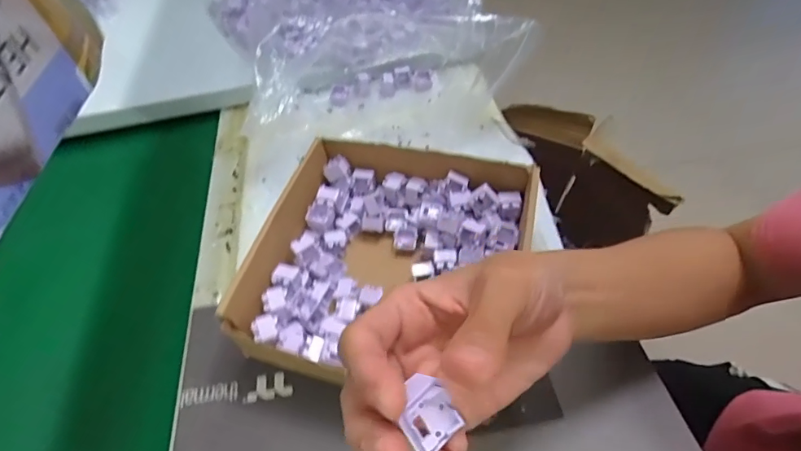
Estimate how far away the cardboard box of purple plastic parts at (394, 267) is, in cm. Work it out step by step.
Endpoints: (250, 247), (531, 247)
True size ≈ 23.2 cm
Size in the image = 531 - 250 = 281 px
Focal length ≈ 490 px
Distance from the camera = focal length × true size / size in the image = 490 × 23.2 / 281 = 40.5 cm
